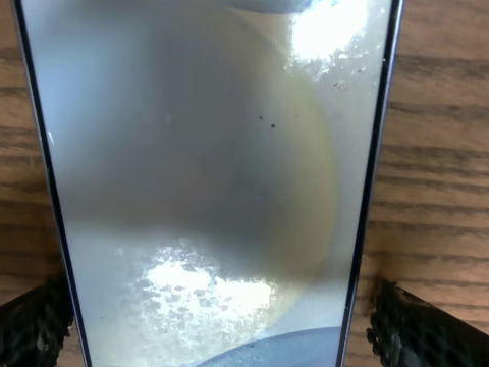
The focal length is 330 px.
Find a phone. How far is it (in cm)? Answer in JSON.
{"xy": [209, 100], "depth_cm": 7.5}
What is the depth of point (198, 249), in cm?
8.8
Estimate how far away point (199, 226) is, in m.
0.085
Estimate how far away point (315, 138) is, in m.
0.079
